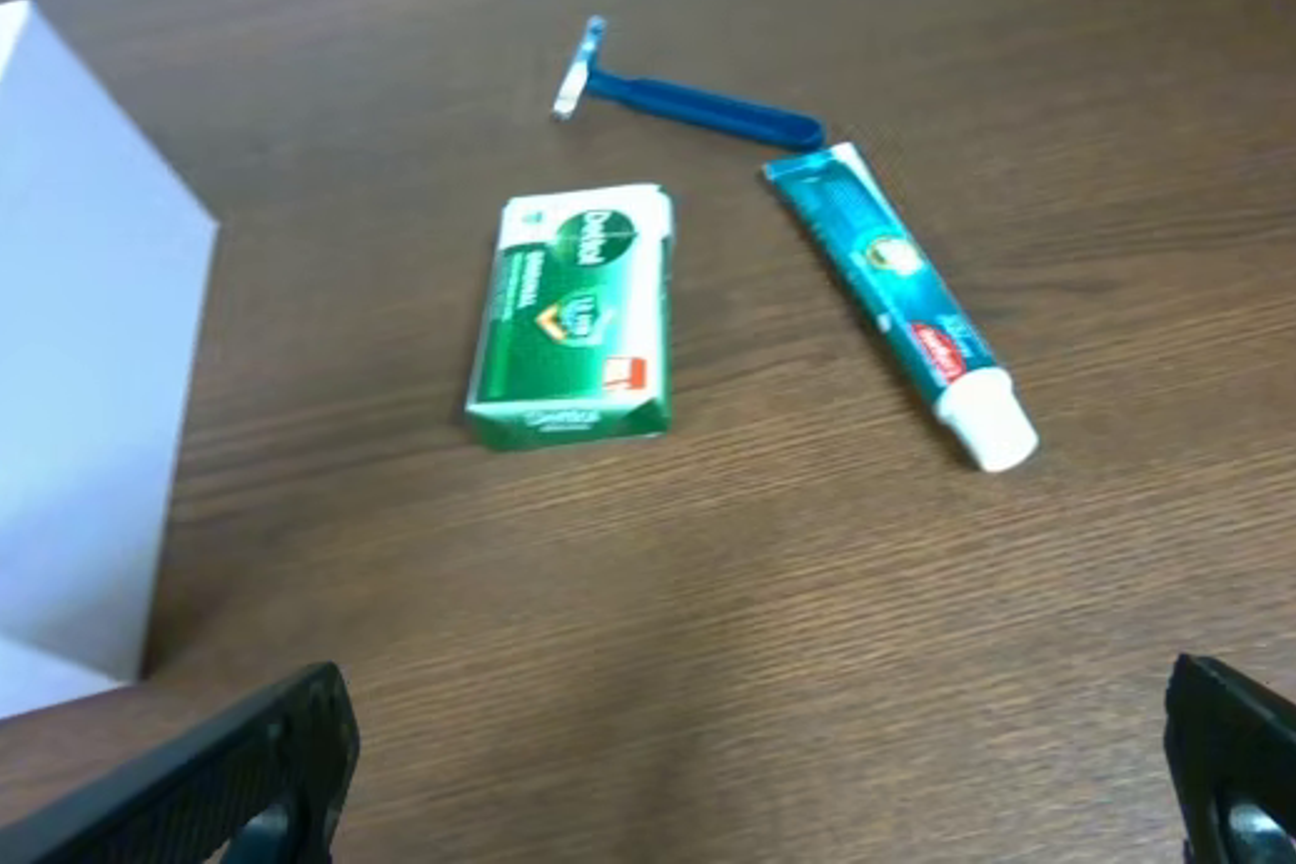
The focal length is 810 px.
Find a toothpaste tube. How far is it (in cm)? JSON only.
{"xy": [827, 186], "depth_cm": 29.0}
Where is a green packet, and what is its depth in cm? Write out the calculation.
Pixel: (573, 355)
Opposite edges: (486, 315), (666, 318)
Apparent span = sqrt((666 - 486)^2 + (318 - 315)^2) = 180 px
Real span ≈ 5.6 cm
Depth = focal length * real span / apparent span = 810 * 5.6 / 180 = 25.2 cm
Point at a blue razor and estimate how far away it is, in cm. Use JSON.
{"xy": [772, 126], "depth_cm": 31.4}
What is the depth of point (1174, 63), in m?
0.330
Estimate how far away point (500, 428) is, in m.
0.242
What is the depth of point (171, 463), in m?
0.259
